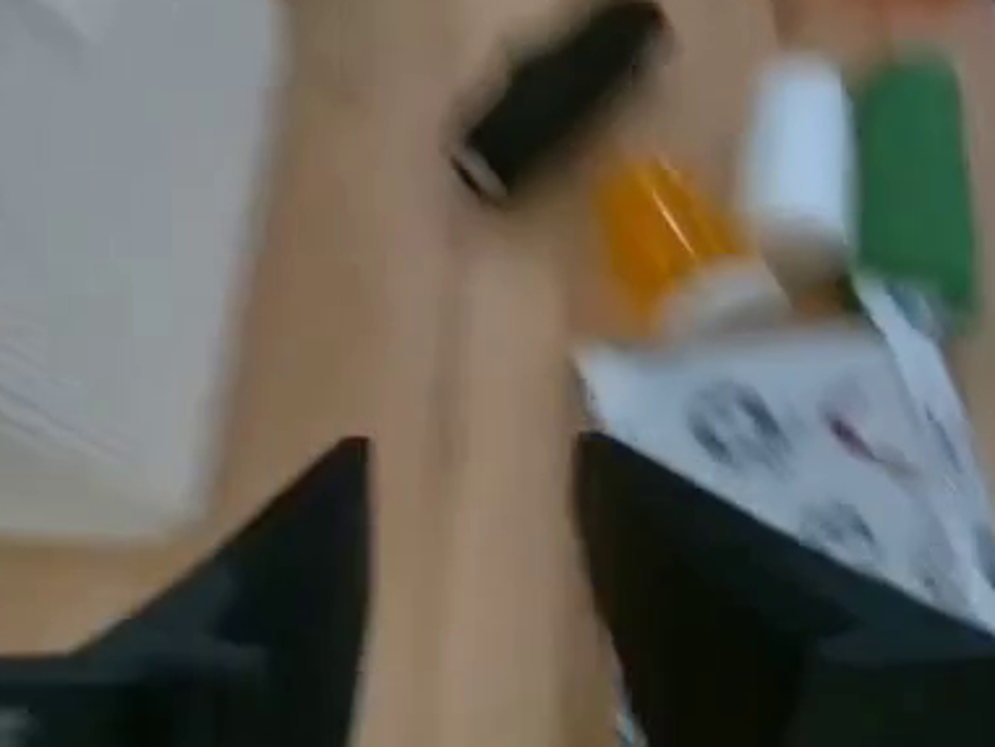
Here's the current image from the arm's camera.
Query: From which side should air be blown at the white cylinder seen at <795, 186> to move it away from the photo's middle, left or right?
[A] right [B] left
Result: B
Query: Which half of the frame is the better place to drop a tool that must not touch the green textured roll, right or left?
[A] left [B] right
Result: A
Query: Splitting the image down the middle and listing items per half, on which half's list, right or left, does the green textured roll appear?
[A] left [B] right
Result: B
